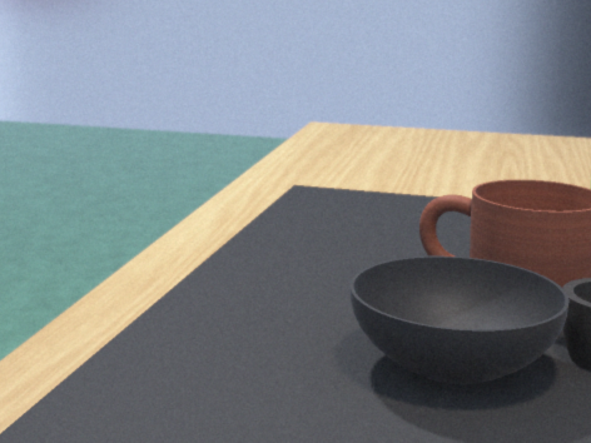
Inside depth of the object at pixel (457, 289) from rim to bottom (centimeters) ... 3.4
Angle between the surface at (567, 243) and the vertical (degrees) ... 1
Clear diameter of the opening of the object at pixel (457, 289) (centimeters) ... 9.8
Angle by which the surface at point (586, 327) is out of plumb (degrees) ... 4
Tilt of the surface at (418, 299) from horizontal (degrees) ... 52
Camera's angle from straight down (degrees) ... 74
